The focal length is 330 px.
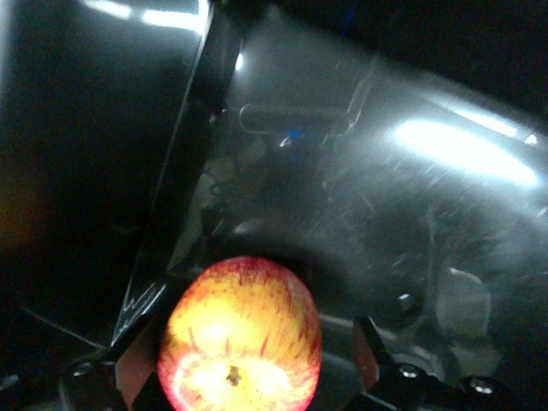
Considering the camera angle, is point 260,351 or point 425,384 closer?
point 425,384

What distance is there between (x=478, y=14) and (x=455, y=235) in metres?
0.10

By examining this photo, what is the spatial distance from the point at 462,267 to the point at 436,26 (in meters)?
0.12

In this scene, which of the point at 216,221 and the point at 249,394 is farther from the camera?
the point at 216,221

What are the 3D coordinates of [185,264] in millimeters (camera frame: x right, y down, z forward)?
(-53, 32, 193)

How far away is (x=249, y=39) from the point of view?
159mm

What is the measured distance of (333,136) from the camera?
168 millimetres

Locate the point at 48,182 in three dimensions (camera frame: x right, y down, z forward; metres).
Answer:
(-0.088, -0.010, 0.127)

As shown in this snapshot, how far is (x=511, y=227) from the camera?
171mm

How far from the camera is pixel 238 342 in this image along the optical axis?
0.423 ft

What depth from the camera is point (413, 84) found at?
158mm

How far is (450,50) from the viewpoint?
0.500ft

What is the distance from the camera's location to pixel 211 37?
160 millimetres

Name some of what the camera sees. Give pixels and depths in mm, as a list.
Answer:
- apple [244, 334]: 130 mm

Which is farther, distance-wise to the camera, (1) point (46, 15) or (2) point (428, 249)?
(2) point (428, 249)

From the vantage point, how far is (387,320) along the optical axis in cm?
19.1

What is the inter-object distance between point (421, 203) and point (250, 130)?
97 mm

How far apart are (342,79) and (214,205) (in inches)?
3.64
